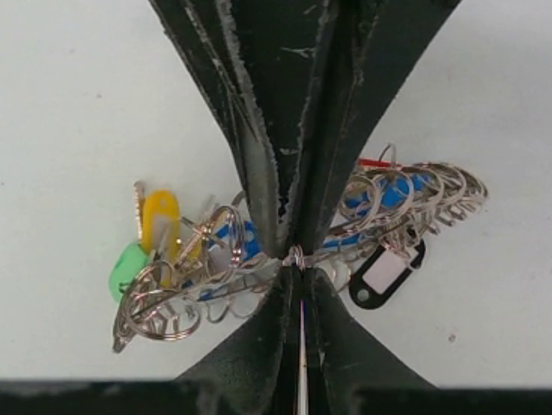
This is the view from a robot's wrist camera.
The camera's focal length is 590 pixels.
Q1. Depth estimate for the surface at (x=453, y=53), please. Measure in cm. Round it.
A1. 30

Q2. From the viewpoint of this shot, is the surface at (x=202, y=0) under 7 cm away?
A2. no

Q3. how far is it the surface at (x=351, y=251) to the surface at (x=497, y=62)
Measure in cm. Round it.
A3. 13

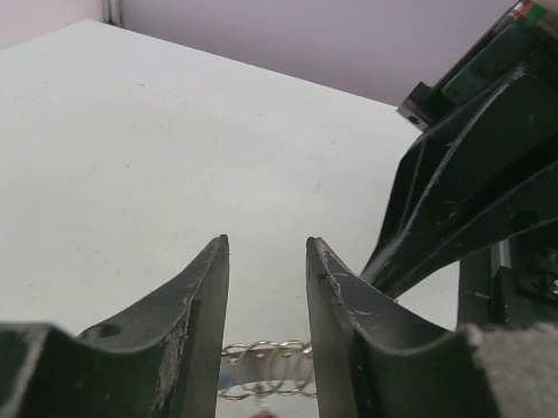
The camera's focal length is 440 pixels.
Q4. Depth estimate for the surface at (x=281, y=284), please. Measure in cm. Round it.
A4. 40

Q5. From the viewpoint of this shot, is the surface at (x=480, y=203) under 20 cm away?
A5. yes

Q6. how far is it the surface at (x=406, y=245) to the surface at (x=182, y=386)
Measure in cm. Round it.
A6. 13

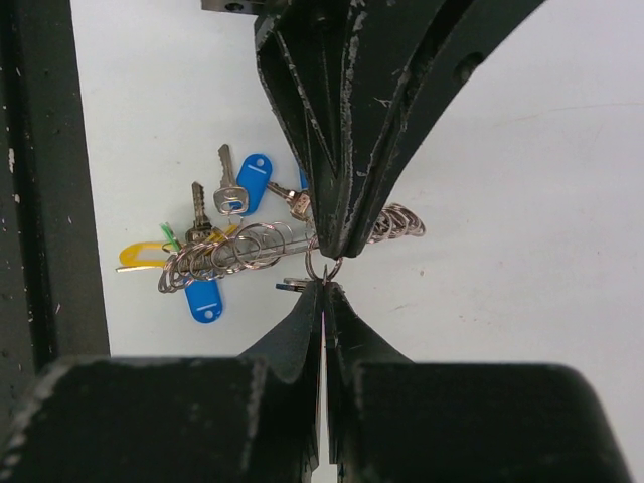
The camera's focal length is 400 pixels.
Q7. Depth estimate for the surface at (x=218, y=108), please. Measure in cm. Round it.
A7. 29

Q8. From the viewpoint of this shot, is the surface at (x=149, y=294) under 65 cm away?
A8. yes

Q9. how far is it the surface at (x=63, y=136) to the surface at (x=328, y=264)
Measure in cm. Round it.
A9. 21

